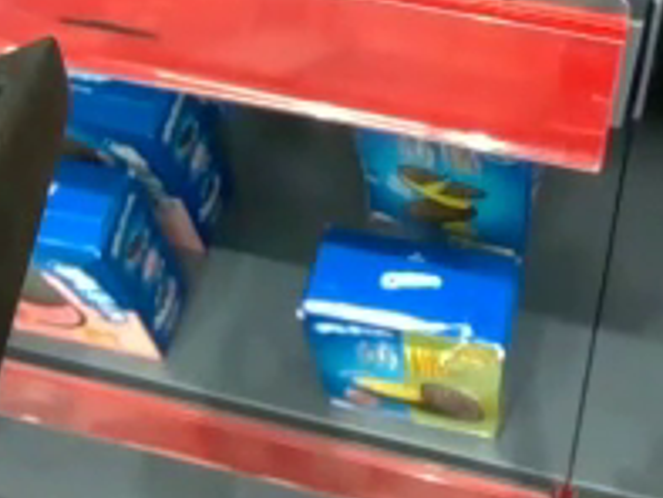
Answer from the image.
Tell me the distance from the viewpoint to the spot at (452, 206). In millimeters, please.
Roughly 608 mm

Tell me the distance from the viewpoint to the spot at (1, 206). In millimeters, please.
Roughly 104 mm

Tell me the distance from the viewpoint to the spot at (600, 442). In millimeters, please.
Roughly 606 mm

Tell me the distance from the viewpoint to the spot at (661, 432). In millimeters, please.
Roughly 604 mm

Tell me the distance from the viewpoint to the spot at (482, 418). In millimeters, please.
Roughly 587 mm

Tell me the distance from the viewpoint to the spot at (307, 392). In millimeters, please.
Roughly 625 mm

